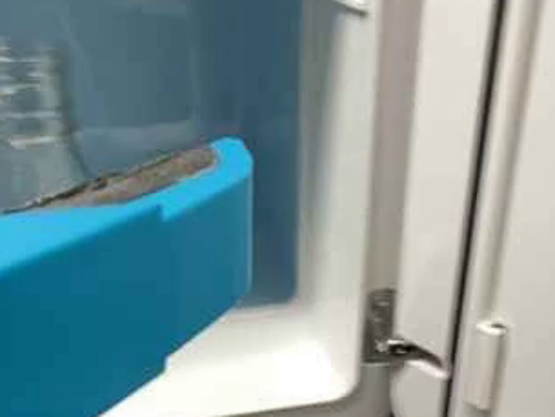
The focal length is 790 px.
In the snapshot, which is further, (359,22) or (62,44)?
(62,44)

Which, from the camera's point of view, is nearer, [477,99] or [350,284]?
[477,99]

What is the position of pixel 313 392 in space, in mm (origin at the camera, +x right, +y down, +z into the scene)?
(15, 78, 332)

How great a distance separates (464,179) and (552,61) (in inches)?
1.86

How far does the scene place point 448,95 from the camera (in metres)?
0.268

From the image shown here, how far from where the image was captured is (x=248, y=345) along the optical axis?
1.203 ft

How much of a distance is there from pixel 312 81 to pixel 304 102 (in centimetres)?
1.5

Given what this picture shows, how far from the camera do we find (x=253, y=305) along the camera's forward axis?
0.396 m

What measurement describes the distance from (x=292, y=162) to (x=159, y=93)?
0.123m

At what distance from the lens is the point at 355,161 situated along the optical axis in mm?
303

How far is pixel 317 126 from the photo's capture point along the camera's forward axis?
1.117 ft

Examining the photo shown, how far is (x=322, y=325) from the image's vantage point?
36.0cm

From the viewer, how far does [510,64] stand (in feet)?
0.812

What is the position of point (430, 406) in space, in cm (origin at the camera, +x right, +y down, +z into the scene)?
(5.9, 7.7, 30.5)

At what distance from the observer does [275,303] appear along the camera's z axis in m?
0.394

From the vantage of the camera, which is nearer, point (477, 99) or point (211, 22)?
point (477, 99)

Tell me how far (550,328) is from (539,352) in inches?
0.41

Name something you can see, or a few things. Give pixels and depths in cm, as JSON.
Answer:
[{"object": "flask", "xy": [22, 122], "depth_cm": 30.2}]
